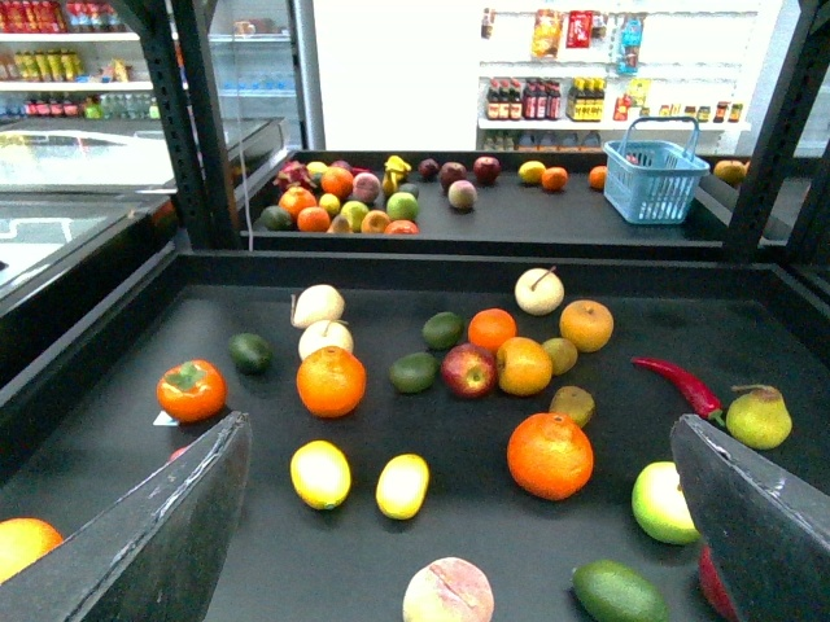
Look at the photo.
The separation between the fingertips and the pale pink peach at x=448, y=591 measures 434 mm.
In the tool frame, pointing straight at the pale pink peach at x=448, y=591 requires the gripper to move down.
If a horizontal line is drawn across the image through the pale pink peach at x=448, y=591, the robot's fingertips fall above it.
